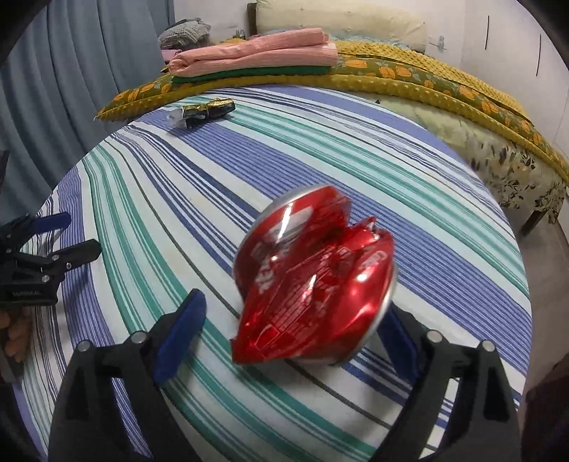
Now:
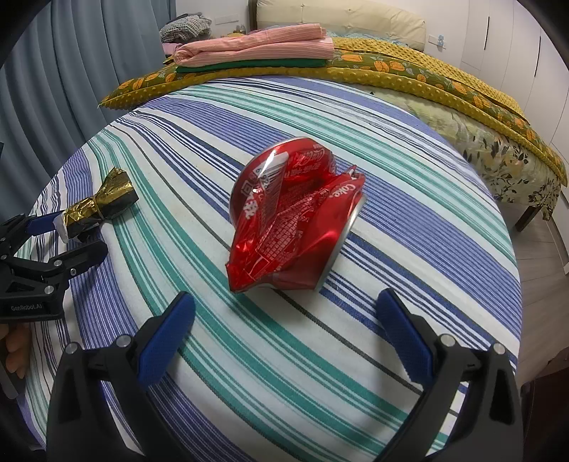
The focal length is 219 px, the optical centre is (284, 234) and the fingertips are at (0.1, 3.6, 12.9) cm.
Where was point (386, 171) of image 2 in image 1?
[398, 200]
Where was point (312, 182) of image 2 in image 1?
[326, 233]
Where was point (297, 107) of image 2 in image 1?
[299, 122]
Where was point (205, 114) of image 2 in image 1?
[201, 132]
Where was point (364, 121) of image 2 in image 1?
[373, 138]
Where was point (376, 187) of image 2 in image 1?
[390, 224]
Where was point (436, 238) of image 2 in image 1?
[452, 281]
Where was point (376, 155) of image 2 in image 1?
[387, 181]
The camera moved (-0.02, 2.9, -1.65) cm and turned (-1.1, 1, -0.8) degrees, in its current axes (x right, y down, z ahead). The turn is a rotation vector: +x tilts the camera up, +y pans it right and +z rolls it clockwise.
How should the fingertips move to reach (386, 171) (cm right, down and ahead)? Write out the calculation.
In image 1: (398, 200)
Lens distortion: too large to triangulate
Depth by eye ≈ 17.7 cm
Right of the camera ≈ 9.2 cm
Down from the camera ≈ -5.8 cm
Offset = (right, down, depth) - fingertips = (9.2, -5.8, 17.7) - (0.1, 3.6, 12.9) = (9.1, -9.4, 4.8) cm
If I closed now, would that point be between the fingertips? no
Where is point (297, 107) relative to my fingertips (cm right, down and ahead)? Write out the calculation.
In image 1: (299, 122)
Lens distortion: too large to triangulate
Depth by eye ≈ 25.6 cm
Right of the camera ≈ 1.7 cm
Down from the camera ≈ -16.9 cm
Offset = (right, down, depth) - fingertips = (1.7, -16.9, 25.6) - (0.1, 3.6, 12.9) = (1.6, -20.5, 12.7) cm
If I closed now, would that point be between the fingertips? no
